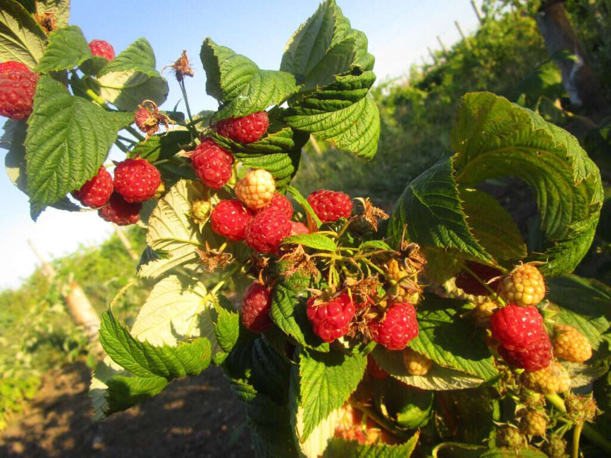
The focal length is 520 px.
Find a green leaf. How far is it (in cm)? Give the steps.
Pixel: (537, 166)
Edge pixels: (463, 98), (592, 238)
Span in pixels = sqrt((592 - 463)**2 + (238 - 98)**2) = 190 px
Real span ~ 6.6 cm
Depth = focal length * real span / span in pixels = 520 * 6.6 / 190 = 18.1 cm
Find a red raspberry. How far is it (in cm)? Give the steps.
Pixel: (522, 337)
Edge pixels: (502, 308), (543, 368)
Span in pixels = sqrt((543 - 502)**2 + (368 - 308)**2) = 73 px
Real span ~ 2.5 cm
Depth = focal length * real span / span in pixels = 520 * 2.5 / 73 = 17.8 cm
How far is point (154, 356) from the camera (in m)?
0.18
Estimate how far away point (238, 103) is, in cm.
17.2
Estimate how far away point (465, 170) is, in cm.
20.5
